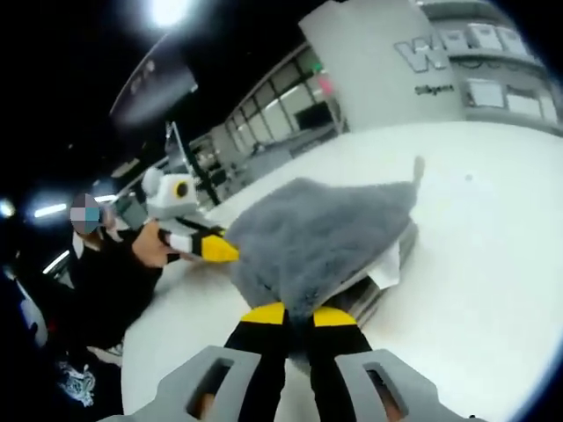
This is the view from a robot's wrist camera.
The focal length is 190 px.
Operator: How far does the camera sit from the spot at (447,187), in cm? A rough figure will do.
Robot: about 20 cm
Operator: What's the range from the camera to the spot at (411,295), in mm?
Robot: about 116 mm
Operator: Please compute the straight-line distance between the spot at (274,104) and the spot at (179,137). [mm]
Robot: about 4162 mm
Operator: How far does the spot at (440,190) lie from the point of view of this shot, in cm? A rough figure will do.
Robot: about 20 cm
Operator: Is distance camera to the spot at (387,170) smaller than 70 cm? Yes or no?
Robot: yes
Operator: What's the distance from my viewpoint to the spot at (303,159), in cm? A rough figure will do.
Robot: about 75 cm
